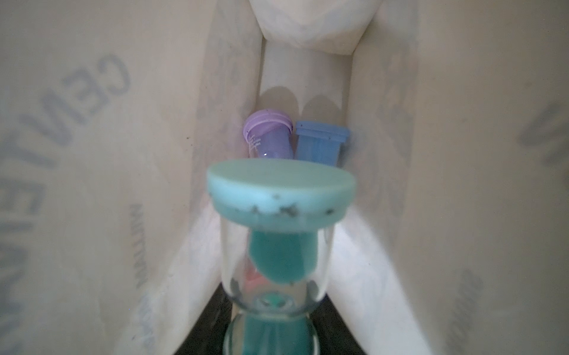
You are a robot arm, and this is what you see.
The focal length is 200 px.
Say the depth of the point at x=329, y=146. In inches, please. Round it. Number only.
6

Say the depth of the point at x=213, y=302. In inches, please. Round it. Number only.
3

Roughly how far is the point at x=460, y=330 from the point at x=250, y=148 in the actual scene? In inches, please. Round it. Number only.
6

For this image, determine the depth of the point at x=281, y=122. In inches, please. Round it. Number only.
6

